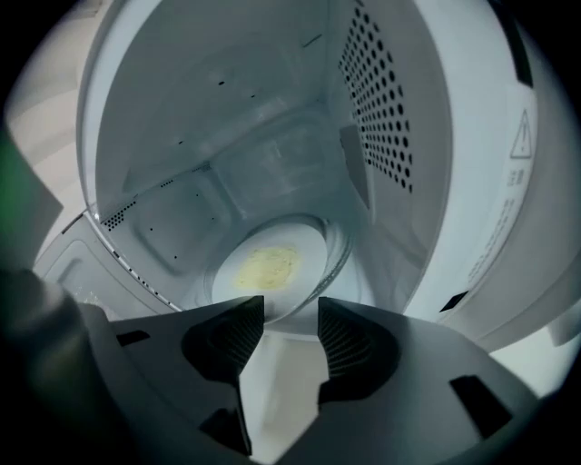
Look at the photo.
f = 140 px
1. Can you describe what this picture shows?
A two-jawed gripper faces the inside of a microwave, where a white plate with something pale yellow on it can be seen.
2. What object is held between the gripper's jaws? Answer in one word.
Nothing
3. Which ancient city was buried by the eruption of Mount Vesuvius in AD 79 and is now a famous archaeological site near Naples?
The city was Pompeii.
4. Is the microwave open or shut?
Open
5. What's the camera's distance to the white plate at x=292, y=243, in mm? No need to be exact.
180 millimetres.
